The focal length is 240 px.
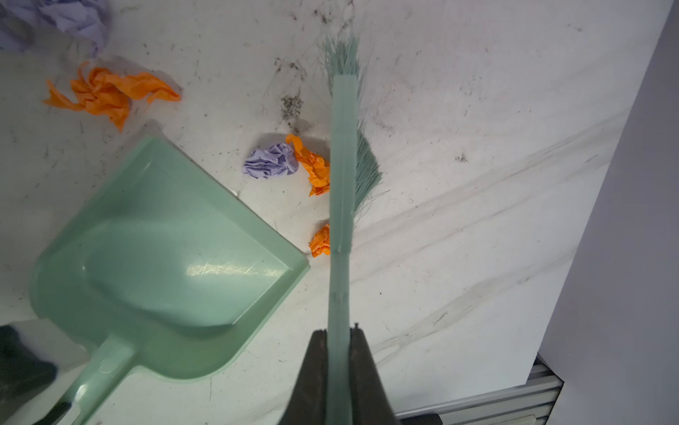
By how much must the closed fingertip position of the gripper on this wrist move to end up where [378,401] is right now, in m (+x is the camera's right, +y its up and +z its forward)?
(0.012, 0.003, -0.033)

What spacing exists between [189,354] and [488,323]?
12.72 inches

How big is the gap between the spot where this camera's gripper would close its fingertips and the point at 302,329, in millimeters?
156

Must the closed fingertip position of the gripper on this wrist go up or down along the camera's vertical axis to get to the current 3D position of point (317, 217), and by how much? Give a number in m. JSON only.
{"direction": "up", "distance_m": 0.041}

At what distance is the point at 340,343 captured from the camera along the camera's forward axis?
0.269ft

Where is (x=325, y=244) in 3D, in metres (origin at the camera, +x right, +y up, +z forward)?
(-0.008, -0.032, 0.207)

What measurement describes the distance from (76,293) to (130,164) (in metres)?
0.09

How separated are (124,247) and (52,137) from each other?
0.252 feet

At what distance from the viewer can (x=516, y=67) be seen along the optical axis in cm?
20.5

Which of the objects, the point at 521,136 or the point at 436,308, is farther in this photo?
the point at 436,308

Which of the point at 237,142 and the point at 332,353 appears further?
the point at 237,142

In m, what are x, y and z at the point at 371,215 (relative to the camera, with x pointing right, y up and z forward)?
(0.033, -0.008, 0.214)

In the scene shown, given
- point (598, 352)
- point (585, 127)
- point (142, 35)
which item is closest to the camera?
point (142, 35)

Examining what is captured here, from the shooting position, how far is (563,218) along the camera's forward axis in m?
0.27

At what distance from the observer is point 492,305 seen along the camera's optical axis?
28.5 centimetres

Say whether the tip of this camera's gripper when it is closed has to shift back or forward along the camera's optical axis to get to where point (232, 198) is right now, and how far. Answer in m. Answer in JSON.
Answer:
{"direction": "forward", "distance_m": 0.089}

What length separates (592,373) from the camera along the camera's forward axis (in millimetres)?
336

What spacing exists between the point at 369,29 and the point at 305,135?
0.08 metres

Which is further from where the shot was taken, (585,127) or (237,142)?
(585,127)

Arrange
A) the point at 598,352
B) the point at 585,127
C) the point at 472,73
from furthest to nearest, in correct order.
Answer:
the point at 598,352, the point at 585,127, the point at 472,73

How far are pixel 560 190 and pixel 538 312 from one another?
6.08 inches

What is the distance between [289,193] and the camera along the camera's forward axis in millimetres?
193

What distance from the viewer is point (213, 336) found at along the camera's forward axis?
0.21m

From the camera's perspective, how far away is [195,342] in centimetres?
20.3

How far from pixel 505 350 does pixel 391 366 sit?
0.17 meters

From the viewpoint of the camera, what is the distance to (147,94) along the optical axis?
14.9cm

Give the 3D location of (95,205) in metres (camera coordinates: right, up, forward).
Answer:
(-0.165, 0.000, 0.164)
